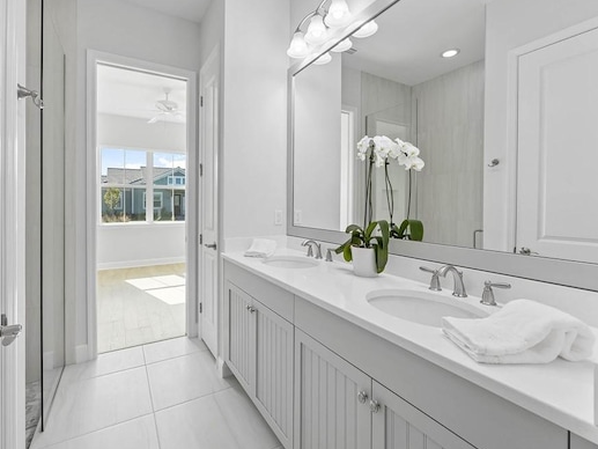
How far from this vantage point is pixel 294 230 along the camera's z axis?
224 cm

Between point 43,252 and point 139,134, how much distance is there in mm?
4801

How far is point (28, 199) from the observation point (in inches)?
50.7

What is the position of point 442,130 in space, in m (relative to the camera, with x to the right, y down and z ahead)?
(0.59, -0.39, 1.30)

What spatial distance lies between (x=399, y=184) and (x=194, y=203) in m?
1.80

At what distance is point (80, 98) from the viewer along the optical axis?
219 cm

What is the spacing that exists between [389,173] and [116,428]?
1.93 meters

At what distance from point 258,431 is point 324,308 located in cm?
98

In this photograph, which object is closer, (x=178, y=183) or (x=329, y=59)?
(x=329, y=59)

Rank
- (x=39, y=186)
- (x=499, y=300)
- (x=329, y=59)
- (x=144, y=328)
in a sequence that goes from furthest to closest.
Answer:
(x=144, y=328) → (x=329, y=59) → (x=39, y=186) → (x=499, y=300)

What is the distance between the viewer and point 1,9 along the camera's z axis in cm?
76

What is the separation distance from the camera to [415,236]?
1.41 m

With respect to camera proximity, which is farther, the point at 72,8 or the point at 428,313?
the point at 72,8

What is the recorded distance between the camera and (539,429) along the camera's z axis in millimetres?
574

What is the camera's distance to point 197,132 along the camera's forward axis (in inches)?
103

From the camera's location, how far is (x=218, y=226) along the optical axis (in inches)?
84.6

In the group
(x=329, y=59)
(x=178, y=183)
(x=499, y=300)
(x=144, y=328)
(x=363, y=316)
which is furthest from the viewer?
(x=178, y=183)

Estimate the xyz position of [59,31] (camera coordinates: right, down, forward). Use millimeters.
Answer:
(-1668, -1341, 2043)

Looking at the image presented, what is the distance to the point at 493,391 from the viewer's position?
61 centimetres

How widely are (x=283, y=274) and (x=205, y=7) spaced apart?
2312 mm

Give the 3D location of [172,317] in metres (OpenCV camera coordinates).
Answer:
(-1.32, 0.97, 3.18)

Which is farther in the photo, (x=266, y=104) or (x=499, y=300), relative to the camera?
(x=266, y=104)

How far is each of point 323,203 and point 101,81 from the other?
3944 millimetres
